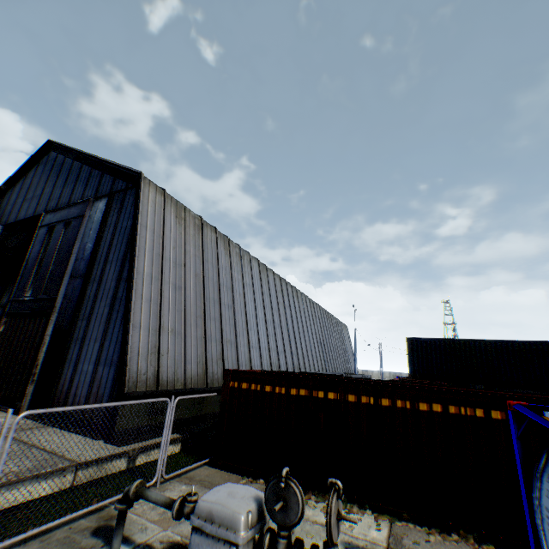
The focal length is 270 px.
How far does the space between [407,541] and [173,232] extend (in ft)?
45.2

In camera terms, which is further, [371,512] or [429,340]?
[429,340]

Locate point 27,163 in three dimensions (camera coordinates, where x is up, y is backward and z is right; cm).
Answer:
(832, -2055, -1846)

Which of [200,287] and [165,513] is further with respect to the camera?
[200,287]

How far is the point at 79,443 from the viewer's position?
28.2 ft

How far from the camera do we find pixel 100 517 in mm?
5727

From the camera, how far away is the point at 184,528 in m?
5.58

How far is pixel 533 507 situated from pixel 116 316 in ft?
41.2

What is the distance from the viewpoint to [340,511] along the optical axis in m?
3.79

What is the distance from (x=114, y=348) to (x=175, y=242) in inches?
224

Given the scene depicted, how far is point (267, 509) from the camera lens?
13.0 ft

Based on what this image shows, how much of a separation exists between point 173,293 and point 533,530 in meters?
12.5

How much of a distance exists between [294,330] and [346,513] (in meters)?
19.0

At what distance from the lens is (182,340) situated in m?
12.4

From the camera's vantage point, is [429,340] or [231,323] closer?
[231,323]

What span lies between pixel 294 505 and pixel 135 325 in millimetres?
8680

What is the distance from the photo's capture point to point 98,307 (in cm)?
1183

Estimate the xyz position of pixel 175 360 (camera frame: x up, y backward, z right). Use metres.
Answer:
(-3.66, -11.66, -4.21)

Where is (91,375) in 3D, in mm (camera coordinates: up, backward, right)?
(-3921, -10680, -7125)

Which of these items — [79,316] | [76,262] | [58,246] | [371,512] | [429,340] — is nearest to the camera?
[371,512]

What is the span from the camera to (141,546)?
496 centimetres

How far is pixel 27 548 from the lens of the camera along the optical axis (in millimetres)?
4699

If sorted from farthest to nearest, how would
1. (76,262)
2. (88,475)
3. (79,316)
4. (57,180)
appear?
(57,180)
(76,262)
(79,316)
(88,475)
